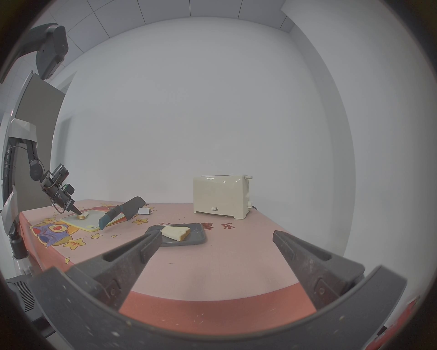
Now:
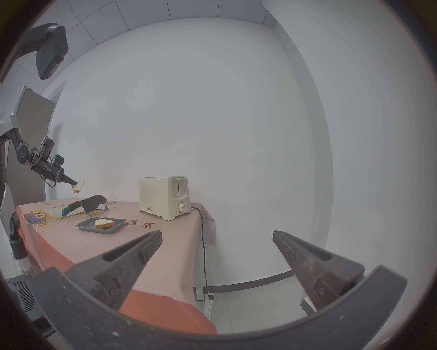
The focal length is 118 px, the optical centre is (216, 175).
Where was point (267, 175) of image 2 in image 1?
[299, 174]
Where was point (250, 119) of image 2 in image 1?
[283, 122]
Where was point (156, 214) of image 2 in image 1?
[223, 214]
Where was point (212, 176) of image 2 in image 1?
[254, 175]
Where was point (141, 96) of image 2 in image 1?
[174, 90]
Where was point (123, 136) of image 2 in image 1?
[155, 132]
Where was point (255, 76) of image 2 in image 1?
[283, 81]
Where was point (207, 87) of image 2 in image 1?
[244, 88]
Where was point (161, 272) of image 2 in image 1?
hidden
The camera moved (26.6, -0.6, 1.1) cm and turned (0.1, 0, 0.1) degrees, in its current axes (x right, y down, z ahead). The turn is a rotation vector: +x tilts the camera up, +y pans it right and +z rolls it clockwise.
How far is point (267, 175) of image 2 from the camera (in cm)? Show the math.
Match in image 1: (299, 174)
Lens distortion: too large to triangulate
Depth ≈ 74.8 cm
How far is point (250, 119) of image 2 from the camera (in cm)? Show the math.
Match in image 1: (283, 122)
Lens distortion: too large to triangulate
Depth ≈ 74.4 cm
